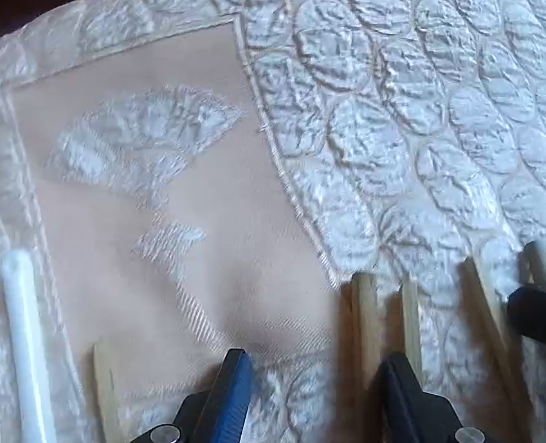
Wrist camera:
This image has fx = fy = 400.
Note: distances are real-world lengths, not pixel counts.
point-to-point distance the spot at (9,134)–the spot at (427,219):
170 mm.
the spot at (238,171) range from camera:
143 mm.
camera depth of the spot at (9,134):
136 mm.
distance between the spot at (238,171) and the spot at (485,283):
97 mm.
